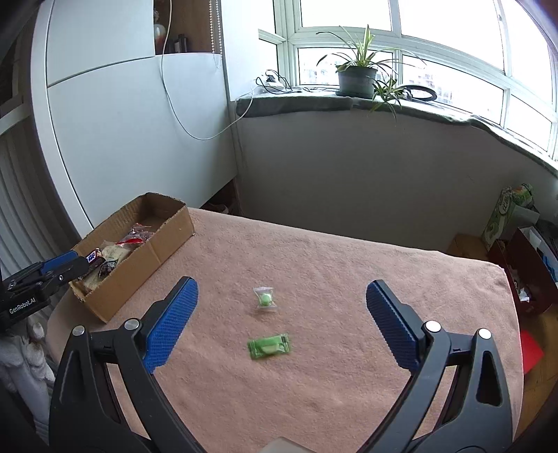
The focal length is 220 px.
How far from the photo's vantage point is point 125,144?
1.289 ft

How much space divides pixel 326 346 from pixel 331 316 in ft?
0.139

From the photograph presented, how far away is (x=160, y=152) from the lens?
0.506 metres

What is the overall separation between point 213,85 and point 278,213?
596mm

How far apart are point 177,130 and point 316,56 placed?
114.0 centimetres

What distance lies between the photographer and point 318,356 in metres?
0.203

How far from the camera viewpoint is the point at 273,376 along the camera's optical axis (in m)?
0.187

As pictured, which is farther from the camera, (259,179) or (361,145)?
(259,179)

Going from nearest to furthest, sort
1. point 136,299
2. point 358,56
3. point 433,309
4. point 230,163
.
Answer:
1. point 433,309
2. point 136,299
3. point 358,56
4. point 230,163

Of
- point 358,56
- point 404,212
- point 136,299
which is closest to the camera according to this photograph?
point 136,299

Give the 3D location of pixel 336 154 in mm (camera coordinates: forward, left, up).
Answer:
(695, -192, 227)

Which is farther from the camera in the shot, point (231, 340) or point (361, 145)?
point (361, 145)

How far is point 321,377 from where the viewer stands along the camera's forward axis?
7.15 inches

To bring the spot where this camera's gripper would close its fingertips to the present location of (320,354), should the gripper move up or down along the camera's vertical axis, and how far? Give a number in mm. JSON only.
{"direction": "down", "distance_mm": 115}

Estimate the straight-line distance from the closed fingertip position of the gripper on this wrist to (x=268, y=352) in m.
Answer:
0.138

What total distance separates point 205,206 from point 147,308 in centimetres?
66.2

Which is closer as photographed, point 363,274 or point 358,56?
point 363,274

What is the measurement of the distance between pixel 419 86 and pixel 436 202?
674mm

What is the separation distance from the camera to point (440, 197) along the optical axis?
62.1 centimetres

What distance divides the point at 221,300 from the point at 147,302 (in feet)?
0.401

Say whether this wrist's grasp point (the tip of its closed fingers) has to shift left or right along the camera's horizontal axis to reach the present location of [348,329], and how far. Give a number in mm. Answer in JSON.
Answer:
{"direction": "right", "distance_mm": 82}

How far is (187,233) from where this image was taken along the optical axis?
0.377 metres

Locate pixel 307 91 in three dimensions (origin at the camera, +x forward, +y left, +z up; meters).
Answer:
(0.842, -0.121, 0.581)

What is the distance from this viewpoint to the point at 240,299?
0.901 ft

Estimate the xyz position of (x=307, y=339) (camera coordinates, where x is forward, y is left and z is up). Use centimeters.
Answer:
(22.2, -3.2, -13.9)

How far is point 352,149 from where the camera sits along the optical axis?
66.3cm

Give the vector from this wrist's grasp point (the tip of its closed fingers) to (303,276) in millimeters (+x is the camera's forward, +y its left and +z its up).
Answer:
(171, -32, -43)
